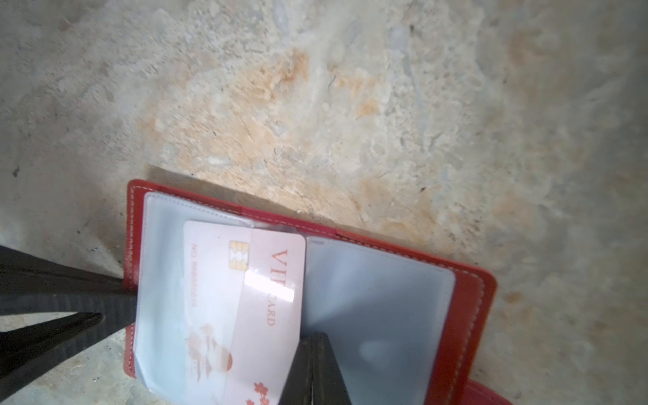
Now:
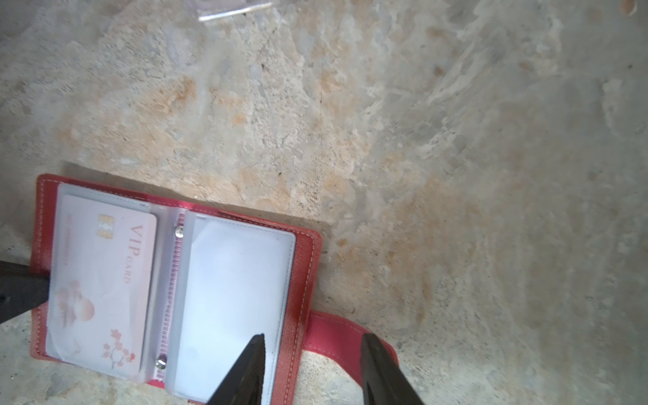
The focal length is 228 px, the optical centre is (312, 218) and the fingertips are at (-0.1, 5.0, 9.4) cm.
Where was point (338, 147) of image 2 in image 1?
[526, 154]
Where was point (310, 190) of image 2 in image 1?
[469, 216]
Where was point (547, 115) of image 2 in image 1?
out of view
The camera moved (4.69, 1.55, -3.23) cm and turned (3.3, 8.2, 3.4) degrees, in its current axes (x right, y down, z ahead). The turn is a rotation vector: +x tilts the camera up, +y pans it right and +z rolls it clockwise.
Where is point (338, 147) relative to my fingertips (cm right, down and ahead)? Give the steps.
Match in image 1: (526, 154)
Lens distortion: small
With the camera's turn undone = (526, 154) rotated by (-3.3, -8.2, -3.4) degrees = (466, 164)
Parallax in x = 466 - 338 = 128 px
Pixels from centre = 466 - 312 = 154 px
Depth = (focal length · move right - pixels from centre · move ahead) / parallax = (228 · 4.69 - 154 · (-3.23)) / 128 = (1069.32 - (-497.42)) / 128 = 1566.74 / 128 = 12.2 cm
Right of the camera ≈ 1.4 cm
Down from the camera ≈ -3.6 cm
Offset = (right, down, depth) - fingertips = (1.4, -3.6, 12.2) - (-0.1, 5.0, 9.4) = (1.5, -8.6, 2.8) cm
Would closing now pinch that exact spot? no
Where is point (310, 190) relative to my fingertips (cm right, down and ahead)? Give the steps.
Match in image 1: (469, 216)
Lens distortion: small
With the camera's turn undone = (469, 216) rotated by (-3.3, -8.2, -3.4) degrees = (425, 221)
Parallax in x = 425 - 310 = 115 px
Pixels from centre = 425 - 312 = 113 px
Depth = (focal length · move right - pixels from centre · move ahead) / parallax = (228 · 4.69 - 113 · (-3.23)) / 115 = (1069.32 - (-364.99)) / 115 = 1434.31 / 115 = 12.5 cm
Right of the camera = (x - centre x) · depth / focal length = (310 - 312) · 12.5 / 228 = -0.1 cm
Down from the camera = (y - centre y) · depth / focal length = (190 - 218) · 12.5 / 228 = -1.5 cm
Offset = (right, down, depth) - fingertips = (-0.1, -1.5, 12.5) - (-0.1, 5.0, 9.4) = (0.0, -6.5, 3.1) cm
Would closing now pinch that exact spot? no
